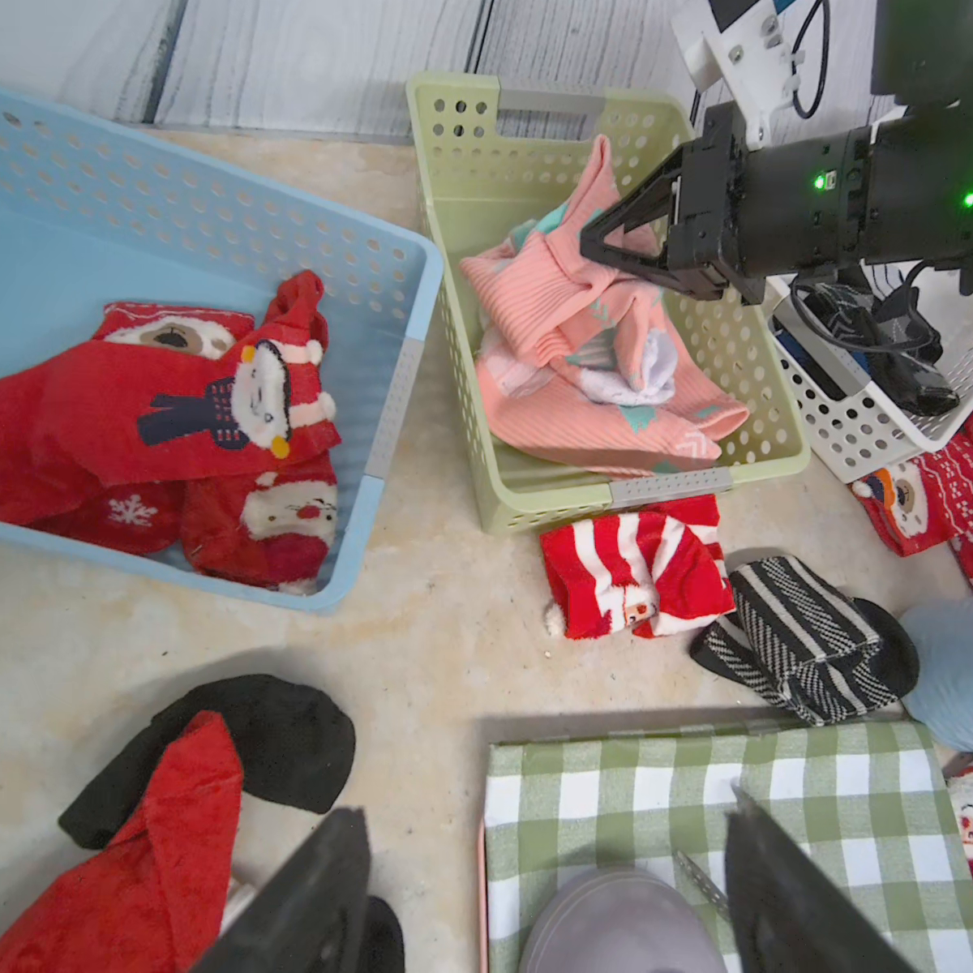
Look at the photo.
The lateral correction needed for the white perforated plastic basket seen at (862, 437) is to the right.
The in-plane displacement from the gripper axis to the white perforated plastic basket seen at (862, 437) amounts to 0.243 metres to the right and 0.045 metres down.
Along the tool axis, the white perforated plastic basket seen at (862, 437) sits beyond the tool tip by 0.320 metres.
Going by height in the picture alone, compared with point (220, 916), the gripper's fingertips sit higher.
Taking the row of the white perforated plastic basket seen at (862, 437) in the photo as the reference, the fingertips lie below it.
